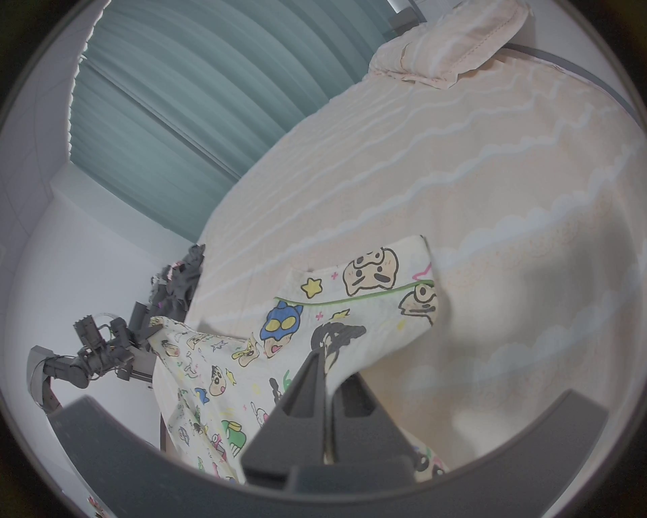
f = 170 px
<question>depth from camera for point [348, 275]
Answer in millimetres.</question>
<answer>144 mm</answer>
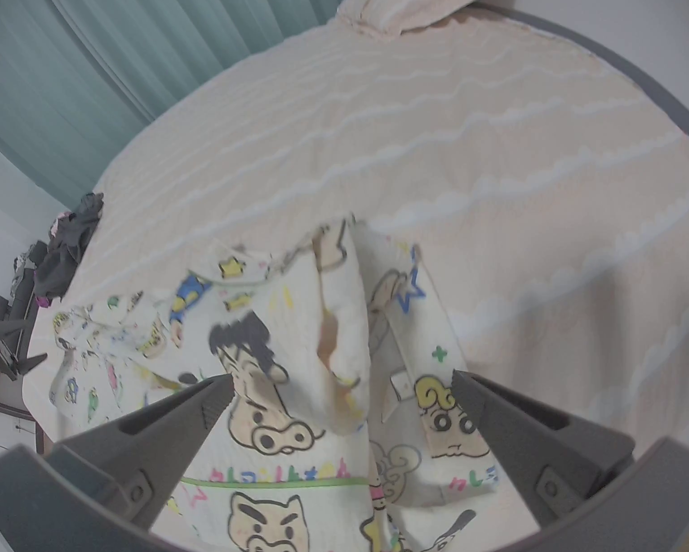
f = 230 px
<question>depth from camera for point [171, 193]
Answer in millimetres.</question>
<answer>311 mm</answer>
